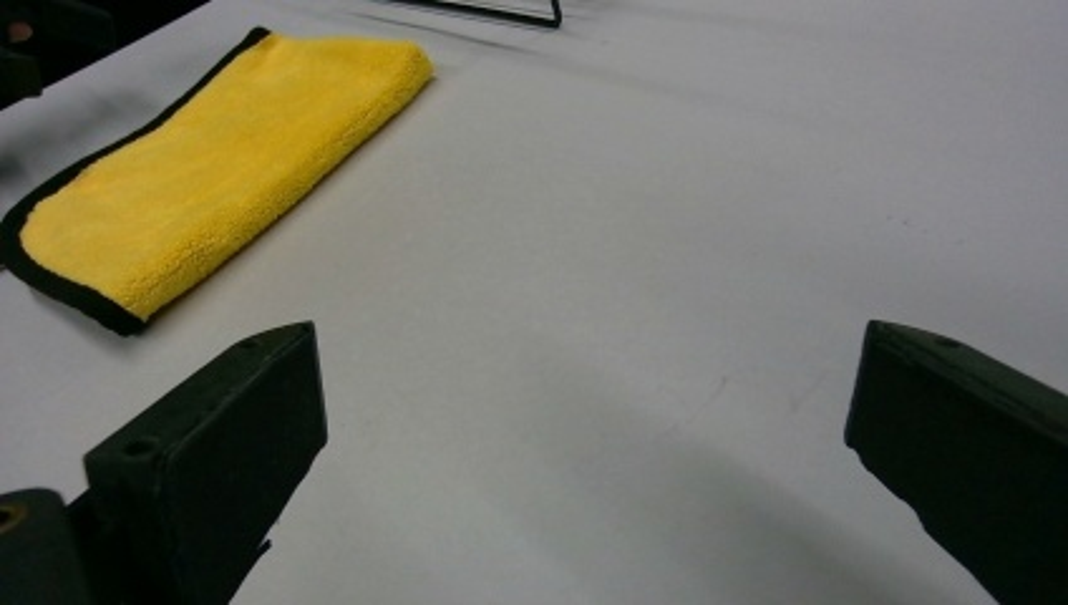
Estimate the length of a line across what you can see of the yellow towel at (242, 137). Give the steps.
Physical size ≈ 19.8 cm
Opposite edges: (45, 292), (366, 40)
Size in pixels = √((366 - 45)² + (292 - 40)²) = 408 px
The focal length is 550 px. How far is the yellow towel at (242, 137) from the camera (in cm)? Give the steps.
Distance = focal length × physical size / size in pixels = 550 × 19.8 / 408 = 26.7 cm
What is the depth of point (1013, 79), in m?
0.197
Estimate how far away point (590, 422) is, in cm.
15.3
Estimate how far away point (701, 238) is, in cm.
18.6
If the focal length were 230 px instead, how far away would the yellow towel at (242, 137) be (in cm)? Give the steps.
Distance = focal length × physical size / size in pixels = 230 × 19.8 / 408 = 11.2 cm
